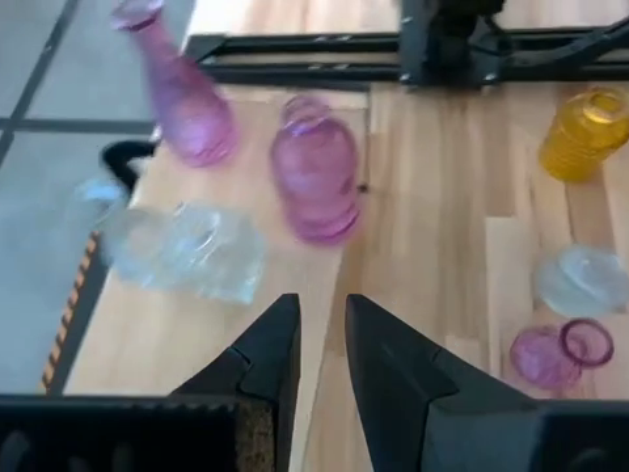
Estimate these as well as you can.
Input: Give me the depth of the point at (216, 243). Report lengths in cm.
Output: 28.0
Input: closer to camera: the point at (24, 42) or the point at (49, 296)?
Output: point at (49, 296)
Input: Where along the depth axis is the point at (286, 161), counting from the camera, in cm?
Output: 27.3
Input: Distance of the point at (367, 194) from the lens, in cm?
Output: 53.1
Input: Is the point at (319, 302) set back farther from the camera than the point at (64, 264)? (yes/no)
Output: no
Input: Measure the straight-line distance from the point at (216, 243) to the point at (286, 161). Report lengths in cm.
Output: 7.1
